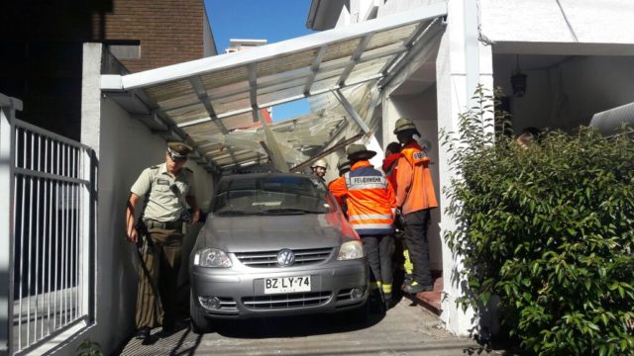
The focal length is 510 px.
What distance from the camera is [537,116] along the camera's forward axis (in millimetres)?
7848

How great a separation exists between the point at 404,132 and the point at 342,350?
8.08ft

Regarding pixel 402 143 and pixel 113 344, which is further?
pixel 402 143

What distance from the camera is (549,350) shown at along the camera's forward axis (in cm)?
322

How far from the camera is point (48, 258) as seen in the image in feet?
11.4

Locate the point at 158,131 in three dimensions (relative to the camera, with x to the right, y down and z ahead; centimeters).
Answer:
(-207, -62, 662)

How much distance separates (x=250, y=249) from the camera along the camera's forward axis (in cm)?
457

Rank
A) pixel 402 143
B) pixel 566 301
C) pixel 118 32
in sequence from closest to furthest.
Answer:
pixel 566 301
pixel 402 143
pixel 118 32

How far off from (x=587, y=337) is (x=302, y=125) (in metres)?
7.63

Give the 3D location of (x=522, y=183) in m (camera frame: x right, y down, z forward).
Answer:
(1.37, 0.04, 3.36)

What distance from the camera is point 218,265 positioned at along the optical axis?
4594 mm

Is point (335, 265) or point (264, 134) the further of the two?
point (264, 134)

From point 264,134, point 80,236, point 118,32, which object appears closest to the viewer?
point 80,236

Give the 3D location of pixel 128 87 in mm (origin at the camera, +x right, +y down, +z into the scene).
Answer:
(-1652, -794, 4426)

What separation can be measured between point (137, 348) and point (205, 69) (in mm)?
2673

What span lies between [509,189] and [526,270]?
552 mm

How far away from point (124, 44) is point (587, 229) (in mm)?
13359

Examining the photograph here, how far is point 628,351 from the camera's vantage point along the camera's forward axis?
2.98 meters

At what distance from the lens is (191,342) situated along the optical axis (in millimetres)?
4750

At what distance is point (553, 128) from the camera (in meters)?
7.54

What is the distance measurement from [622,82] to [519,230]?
372 centimetres

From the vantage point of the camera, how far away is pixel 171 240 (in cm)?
497

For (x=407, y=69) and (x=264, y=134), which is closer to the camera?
(x=407, y=69)
